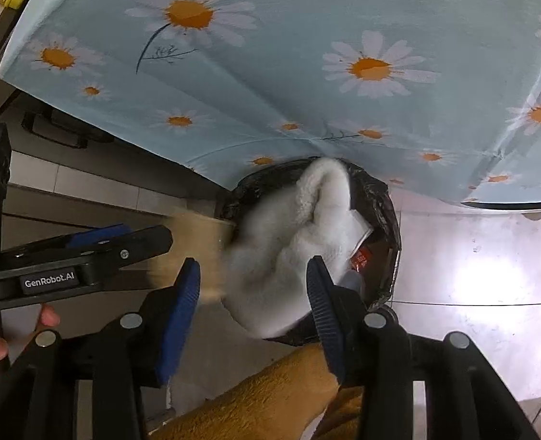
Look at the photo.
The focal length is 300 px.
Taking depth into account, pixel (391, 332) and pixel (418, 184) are 0.341 metres apart.
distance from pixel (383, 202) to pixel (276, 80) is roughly 0.207 metres
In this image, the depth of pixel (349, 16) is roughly 0.101 metres.
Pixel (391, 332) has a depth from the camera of 0.074 metres.
